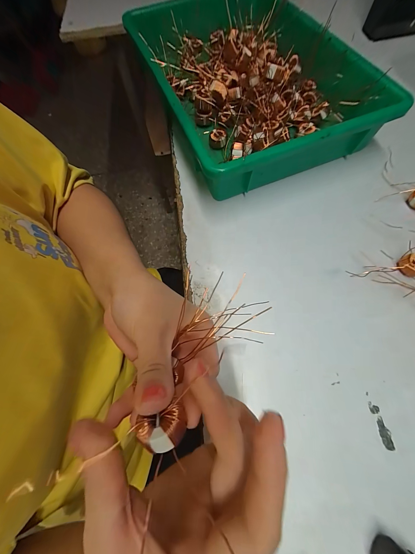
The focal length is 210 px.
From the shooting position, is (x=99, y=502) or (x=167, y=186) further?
(x=167, y=186)

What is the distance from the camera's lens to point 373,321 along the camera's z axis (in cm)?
21.5

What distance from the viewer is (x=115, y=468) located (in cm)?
10.0

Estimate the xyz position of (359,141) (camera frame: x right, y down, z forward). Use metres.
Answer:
(0.176, -0.159, 0.250)

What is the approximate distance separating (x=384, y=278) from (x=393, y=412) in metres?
0.12

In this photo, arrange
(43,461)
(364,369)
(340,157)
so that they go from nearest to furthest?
1. (43,461)
2. (364,369)
3. (340,157)

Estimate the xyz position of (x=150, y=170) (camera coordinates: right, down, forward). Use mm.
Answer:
(-330, -611, 1199)

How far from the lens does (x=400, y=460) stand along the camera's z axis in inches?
6.85

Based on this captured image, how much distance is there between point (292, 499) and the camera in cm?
16.8

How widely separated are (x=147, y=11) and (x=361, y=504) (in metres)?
0.65

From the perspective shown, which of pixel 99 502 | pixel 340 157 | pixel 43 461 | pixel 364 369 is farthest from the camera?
pixel 340 157

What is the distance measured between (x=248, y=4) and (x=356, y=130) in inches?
12.63

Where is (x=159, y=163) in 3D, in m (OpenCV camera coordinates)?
(-0.265, -0.621, 1.139)

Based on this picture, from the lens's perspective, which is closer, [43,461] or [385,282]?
[43,461]

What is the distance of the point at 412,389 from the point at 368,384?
0.119ft

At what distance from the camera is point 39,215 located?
0.22m

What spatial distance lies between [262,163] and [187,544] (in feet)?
0.88

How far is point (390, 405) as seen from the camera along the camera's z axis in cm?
18.8

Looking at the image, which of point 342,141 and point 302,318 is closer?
point 302,318

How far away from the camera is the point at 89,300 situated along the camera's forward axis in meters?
0.22

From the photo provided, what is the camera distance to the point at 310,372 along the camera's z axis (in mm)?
197

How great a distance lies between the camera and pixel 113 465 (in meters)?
0.10

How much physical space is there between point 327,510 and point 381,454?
0.198ft
